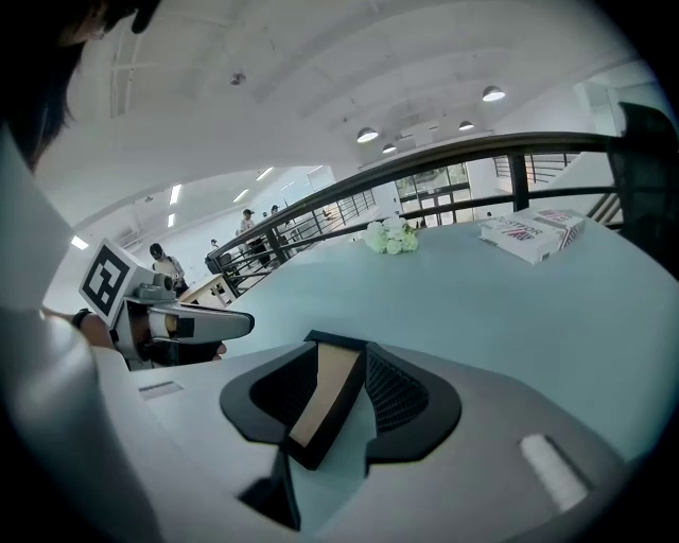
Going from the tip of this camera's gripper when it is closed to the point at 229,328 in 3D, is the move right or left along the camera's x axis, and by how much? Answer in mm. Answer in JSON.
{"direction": "left", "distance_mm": 103}

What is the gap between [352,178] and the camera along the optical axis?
0.64 meters

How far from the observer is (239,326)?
0.473 feet

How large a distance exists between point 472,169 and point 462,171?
1.552 feet

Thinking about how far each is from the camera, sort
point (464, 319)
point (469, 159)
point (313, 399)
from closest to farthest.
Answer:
point (313, 399) < point (464, 319) < point (469, 159)

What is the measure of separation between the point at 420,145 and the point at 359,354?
6888mm

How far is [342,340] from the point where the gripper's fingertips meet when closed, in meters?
0.11

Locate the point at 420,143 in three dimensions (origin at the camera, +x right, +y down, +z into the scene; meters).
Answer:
(2.907, -4.313, 4.526)

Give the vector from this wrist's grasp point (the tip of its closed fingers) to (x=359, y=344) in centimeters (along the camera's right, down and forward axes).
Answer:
(3.2, 5.0, 8.4)

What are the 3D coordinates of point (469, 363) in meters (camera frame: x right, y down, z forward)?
(0.135, 0.103, 0.122)

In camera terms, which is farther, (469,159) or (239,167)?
(239,167)

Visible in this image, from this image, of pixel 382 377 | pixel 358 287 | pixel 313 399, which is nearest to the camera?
pixel 382 377

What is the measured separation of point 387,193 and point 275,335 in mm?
7185

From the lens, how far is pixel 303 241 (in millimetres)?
981

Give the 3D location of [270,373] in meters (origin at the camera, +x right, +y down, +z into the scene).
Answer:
(-0.032, 0.051, 0.062)

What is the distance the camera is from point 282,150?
121.04 inches

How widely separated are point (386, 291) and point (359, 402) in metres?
0.20

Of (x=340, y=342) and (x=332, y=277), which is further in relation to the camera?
(x=332, y=277)

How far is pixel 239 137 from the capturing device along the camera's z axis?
214.8 cm

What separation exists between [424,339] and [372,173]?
0.63 m

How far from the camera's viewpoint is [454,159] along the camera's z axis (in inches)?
17.18

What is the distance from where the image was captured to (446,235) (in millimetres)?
399

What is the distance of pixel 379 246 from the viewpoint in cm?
44.3

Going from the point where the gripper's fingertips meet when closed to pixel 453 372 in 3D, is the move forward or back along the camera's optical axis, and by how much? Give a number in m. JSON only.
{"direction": "back", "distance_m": 0.050}

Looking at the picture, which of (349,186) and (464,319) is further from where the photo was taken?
(349,186)

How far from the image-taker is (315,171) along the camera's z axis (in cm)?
493.1

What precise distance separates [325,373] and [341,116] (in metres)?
5.38
